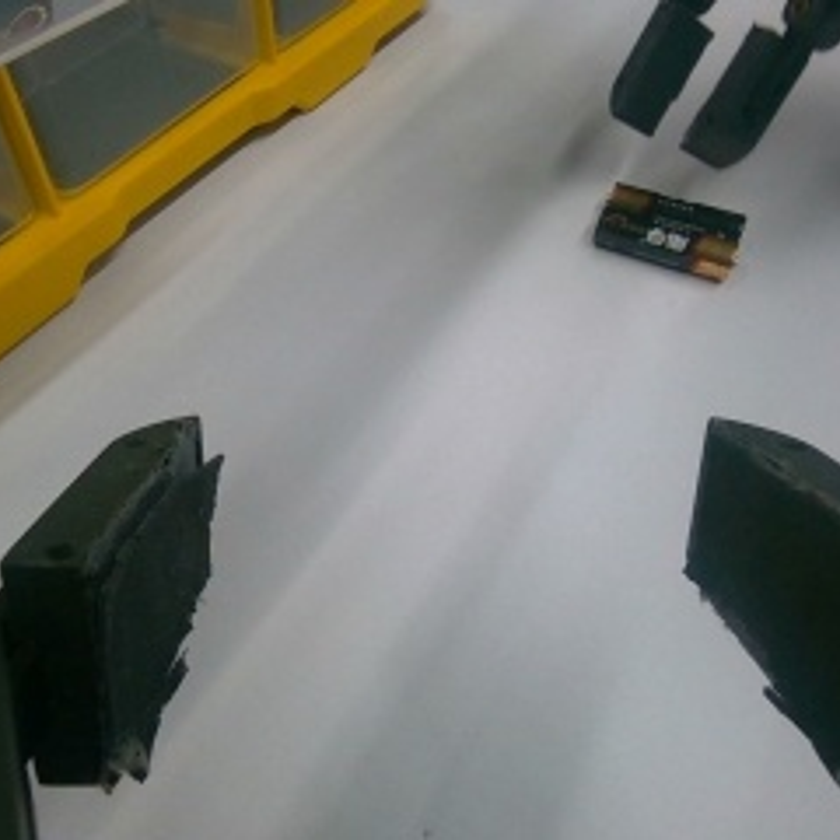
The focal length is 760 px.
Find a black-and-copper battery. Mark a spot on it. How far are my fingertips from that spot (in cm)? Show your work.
Where the fingertips would meet: at (454, 463), depth ~ 11.2 cm
Black-and-copper battery: at (680, 236), depth ~ 27.0 cm
Ahead = object depth - fingertip depth = 27.0 - 11.2 = 15.8 cm
Right of the fingertips ~ 9.6 cm
Down from the fingertips ~ -7.2 cm
Total distance = sqrt(ahead**2 + right**2 + down**2) = sqrt(15.8**2 + 9.6**2 + (-7.2)**2) = 19.8 cm
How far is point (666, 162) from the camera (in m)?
0.318
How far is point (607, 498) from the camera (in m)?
0.214
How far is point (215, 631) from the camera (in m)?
0.190
